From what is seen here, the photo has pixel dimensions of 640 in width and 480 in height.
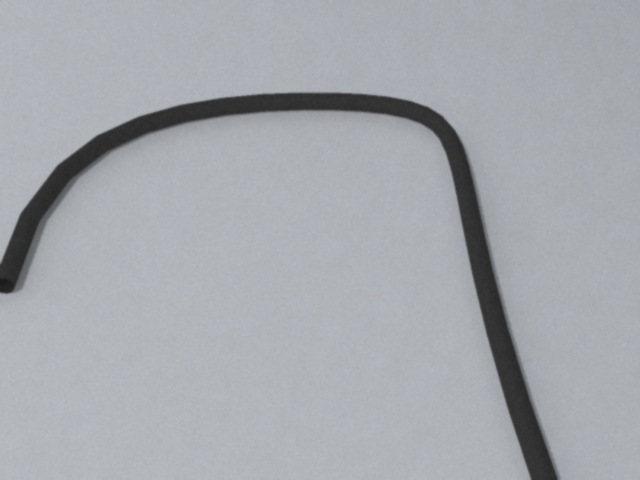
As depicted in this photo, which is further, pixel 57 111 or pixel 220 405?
pixel 57 111

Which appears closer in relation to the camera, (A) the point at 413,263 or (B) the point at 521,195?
(A) the point at 413,263

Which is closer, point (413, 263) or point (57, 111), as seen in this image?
point (413, 263)

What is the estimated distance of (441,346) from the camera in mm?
328

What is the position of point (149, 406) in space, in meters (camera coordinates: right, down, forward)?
(-0.045, 0.044, 0.309)

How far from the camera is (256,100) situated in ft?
1.34

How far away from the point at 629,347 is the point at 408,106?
0.407 ft

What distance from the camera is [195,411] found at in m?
0.31

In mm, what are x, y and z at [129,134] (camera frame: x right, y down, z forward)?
(-65, -36, 394)

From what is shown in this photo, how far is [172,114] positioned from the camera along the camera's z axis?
1.315 feet

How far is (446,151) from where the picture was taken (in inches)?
15.43

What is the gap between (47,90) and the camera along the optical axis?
1.377ft

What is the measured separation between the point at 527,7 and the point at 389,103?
0.330 ft

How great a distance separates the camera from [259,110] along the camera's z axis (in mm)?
410

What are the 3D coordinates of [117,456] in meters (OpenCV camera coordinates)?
(-0.052, 0.055, 0.296)

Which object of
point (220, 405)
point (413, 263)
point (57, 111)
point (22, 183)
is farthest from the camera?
point (57, 111)

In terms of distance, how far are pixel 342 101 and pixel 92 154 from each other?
9.0cm

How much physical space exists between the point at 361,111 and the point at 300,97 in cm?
2.2

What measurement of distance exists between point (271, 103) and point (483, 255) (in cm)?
10.4

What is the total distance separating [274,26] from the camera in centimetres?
45.8

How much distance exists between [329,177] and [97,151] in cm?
7.8

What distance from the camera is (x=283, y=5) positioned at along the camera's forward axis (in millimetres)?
470

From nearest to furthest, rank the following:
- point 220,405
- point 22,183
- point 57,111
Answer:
point 220,405, point 22,183, point 57,111
